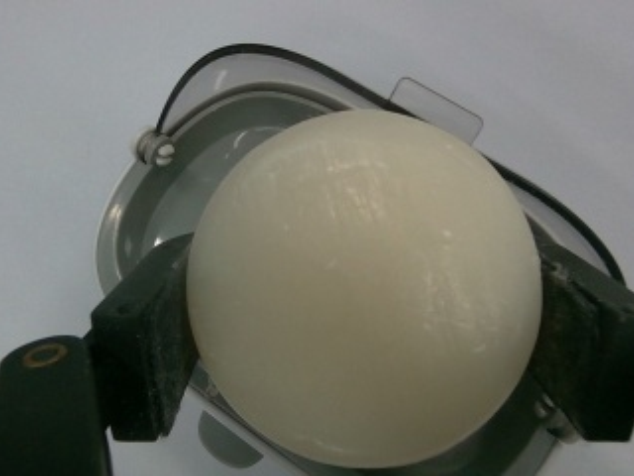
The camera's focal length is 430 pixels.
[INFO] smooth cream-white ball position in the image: x=361, y=288
